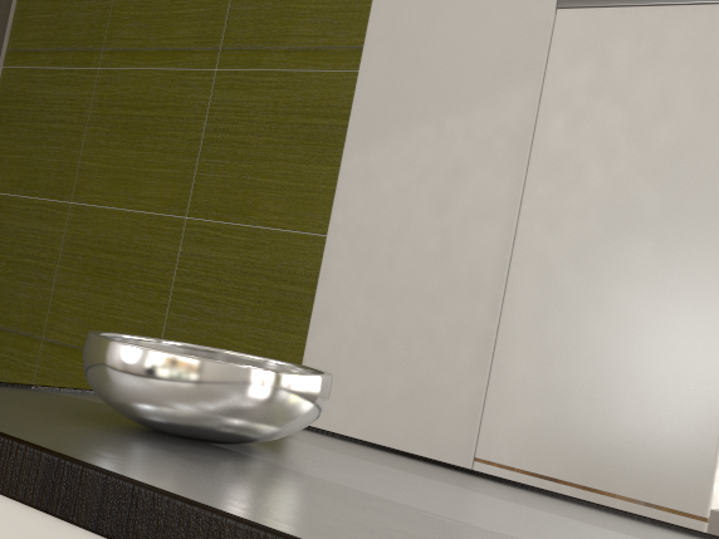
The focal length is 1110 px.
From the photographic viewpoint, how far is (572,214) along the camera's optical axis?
2.31 metres

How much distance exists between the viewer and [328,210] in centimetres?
274

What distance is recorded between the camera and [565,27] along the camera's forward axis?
239cm

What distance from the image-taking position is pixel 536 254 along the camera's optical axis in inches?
92.4

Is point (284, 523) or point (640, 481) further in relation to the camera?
point (640, 481)

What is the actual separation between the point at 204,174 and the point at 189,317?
1.28 ft

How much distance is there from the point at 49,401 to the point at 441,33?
56.9 inches

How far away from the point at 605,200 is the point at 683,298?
274mm

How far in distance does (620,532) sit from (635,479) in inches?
36.6

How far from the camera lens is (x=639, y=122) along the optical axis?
7.34ft

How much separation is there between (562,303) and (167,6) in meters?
1.61

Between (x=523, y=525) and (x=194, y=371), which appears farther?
(x=194, y=371)

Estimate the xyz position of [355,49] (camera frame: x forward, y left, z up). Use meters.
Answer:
(2.77, 0.01, 0.54)

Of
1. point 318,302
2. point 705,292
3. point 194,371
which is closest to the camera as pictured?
point 194,371

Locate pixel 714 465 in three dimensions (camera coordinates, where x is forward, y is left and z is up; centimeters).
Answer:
(202, -66, -36)

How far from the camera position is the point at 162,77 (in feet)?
10.6

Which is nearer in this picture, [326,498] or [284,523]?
[284,523]

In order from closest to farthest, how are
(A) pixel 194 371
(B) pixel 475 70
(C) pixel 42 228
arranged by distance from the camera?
(A) pixel 194 371, (B) pixel 475 70, (C) pixel 42 228

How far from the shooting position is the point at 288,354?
275cm

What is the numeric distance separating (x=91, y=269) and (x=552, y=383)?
5.17 ft

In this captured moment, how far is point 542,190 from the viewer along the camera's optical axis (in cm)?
236

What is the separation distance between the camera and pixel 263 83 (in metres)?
2.96

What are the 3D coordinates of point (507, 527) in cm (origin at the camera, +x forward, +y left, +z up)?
(113, -15, -26)
